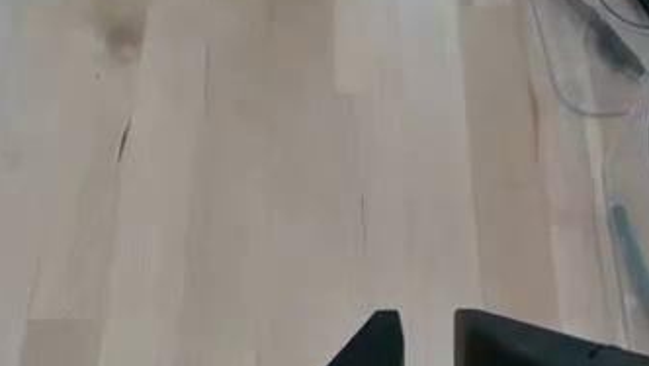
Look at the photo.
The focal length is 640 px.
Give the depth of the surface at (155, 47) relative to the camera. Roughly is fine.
Approximately 487 mm
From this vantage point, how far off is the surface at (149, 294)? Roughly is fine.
Approximately 402 mm
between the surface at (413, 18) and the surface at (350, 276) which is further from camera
The surface at (413, 18)
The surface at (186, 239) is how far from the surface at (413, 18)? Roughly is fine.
Approximately 238 mm
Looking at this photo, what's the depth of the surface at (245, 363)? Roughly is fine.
Approximately 381 mm
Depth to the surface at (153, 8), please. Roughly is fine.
Approximately 504 mm
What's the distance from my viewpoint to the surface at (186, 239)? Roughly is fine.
Approximately 418 mm
